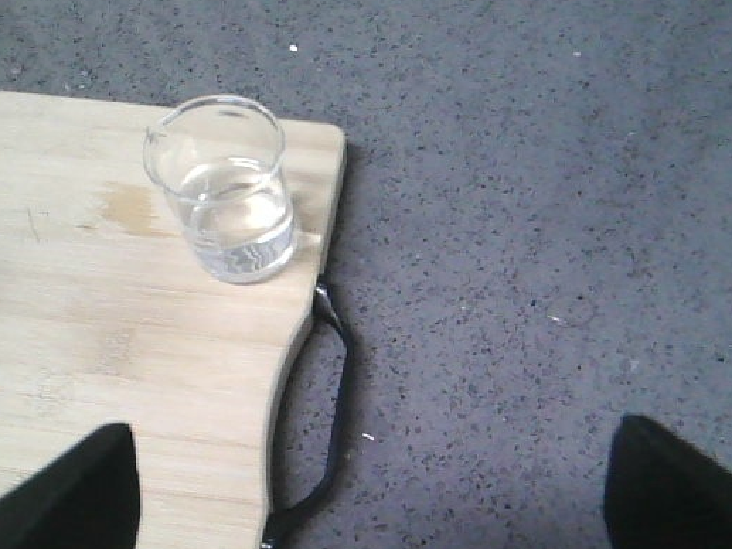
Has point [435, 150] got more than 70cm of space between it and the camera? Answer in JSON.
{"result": false}
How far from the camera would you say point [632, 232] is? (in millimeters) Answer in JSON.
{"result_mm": 313}
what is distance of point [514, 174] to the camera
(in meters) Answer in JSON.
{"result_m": 0.333}
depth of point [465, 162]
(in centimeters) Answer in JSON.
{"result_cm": 33.8}
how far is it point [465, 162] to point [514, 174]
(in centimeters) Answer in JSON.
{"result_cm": 2.5}
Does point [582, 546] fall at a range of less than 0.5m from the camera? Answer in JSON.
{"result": true}
